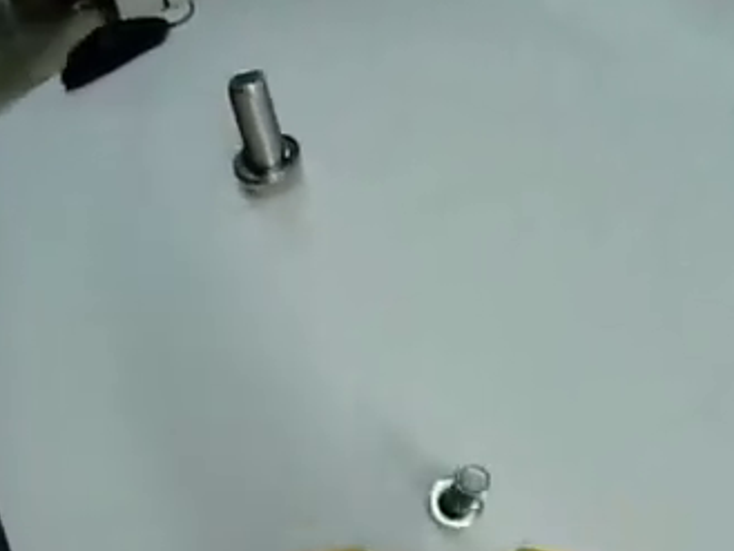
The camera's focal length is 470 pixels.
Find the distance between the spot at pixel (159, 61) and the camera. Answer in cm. Approximately 35.2 centimeters.
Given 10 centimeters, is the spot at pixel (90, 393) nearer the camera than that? No.
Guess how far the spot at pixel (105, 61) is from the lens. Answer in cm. Approximately 35.4 centimeters.
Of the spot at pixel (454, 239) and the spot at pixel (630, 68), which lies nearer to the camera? The spot at pixel (454, 239).
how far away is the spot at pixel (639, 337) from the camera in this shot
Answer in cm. Approximately 18.6 centimeters.
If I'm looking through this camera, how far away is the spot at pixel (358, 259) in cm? Approximately 21.7 centimeters.
